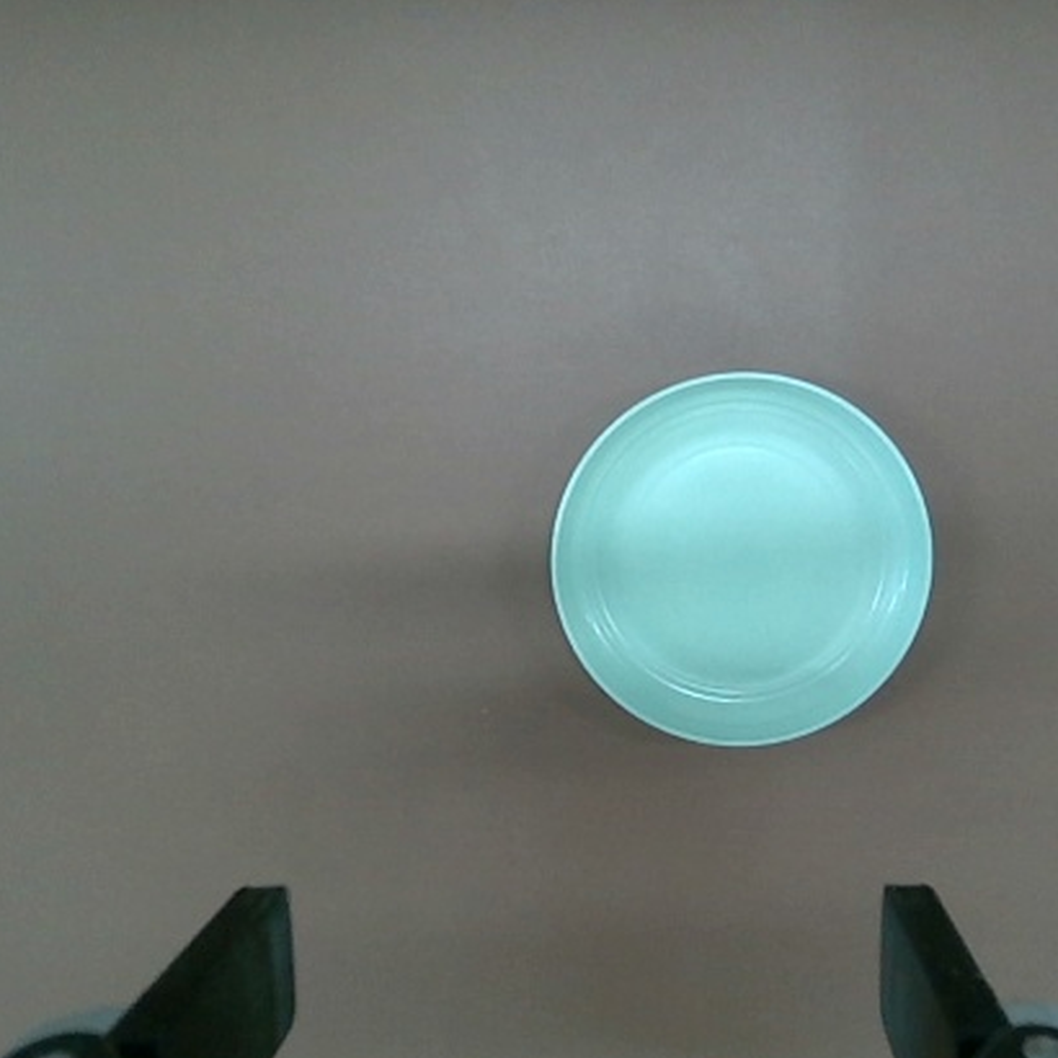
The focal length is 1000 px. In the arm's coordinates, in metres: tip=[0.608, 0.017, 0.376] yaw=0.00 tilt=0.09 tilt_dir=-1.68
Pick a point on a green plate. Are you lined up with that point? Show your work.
Green plate: pixel (739, 530)
Where the gripper would land: (640, 521)
Error right in the image ≈ 0.053 m
Error up in the image ≈ -0.006 m
Image right, in the arm's axes = (cos(yaw), sin(yaw)) = (cos(0.00), sin(0.00)) = (1.000, 0.000)
Image up, in the arm's axes = (-sin(yaw), cos(yaw)) = (0.000, 1.000)
Move = error right · image right + error up · image up = 0.053 · (1.000, 0.000) + (-0.006) · (0.000, 1.000) = (0.053, -0.006) m
Goal = tip + move = (0.608, 0.017) + (0.053, -0.006) = (0.661, 0.011) m
Length of the move = √(0.053² + (-0.006)²) = 0.053 m
Lined up (within 0.02 m)? 0.053 ≥ 0.02, so no
